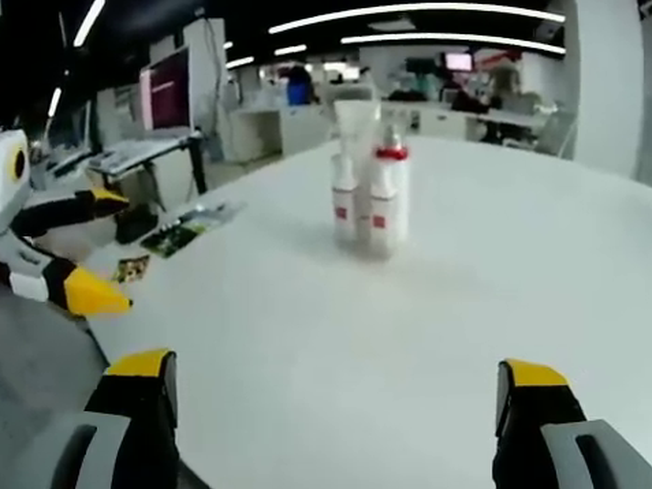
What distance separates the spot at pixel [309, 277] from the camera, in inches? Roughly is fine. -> 13 inches.
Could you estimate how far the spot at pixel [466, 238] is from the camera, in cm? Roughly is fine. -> 38 centimetres.
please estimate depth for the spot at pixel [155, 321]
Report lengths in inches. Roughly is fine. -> 11 inches.
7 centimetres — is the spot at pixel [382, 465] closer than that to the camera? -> No.
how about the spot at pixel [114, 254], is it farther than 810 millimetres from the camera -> No.
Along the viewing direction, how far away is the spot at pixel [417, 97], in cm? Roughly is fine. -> 286 centimetres.
